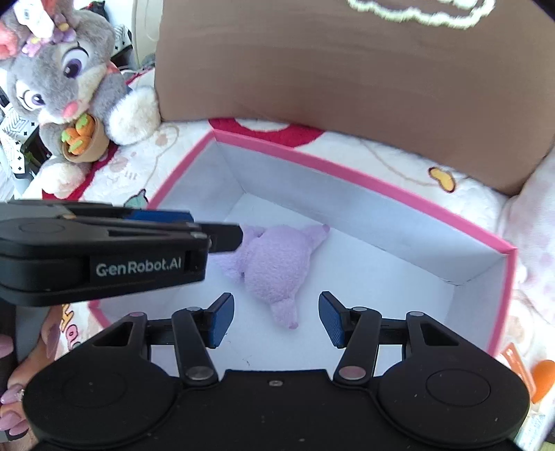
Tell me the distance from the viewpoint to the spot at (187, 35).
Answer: 11.1 inches.
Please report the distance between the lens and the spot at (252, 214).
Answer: 11.7 inches.
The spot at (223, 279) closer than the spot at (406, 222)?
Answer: No.
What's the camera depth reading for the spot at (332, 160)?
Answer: 12.0 inches.
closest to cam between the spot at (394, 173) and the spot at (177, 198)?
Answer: The spot at (177, 198).
